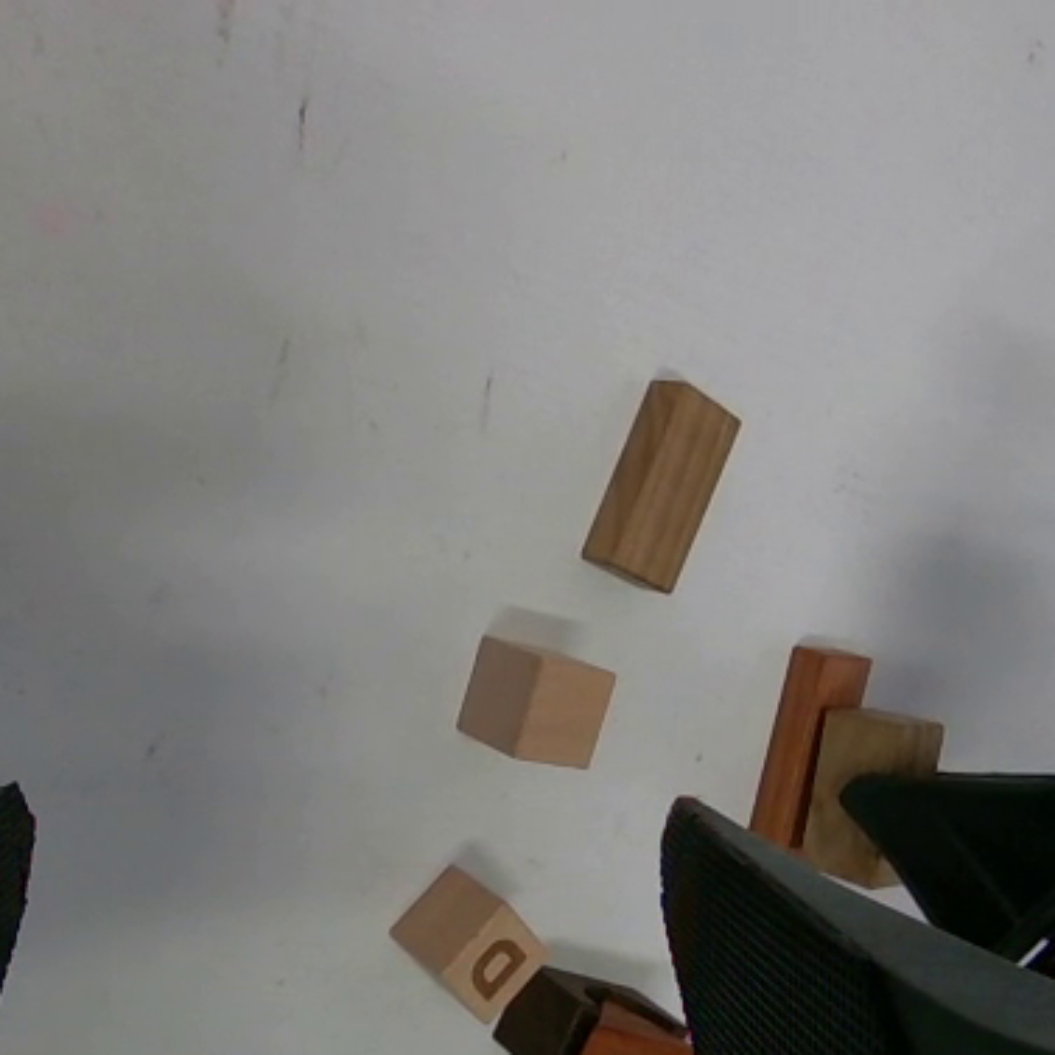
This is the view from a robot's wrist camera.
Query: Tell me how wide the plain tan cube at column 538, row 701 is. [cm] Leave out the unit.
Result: 4.1
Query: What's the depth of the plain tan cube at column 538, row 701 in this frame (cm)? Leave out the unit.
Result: 31.1
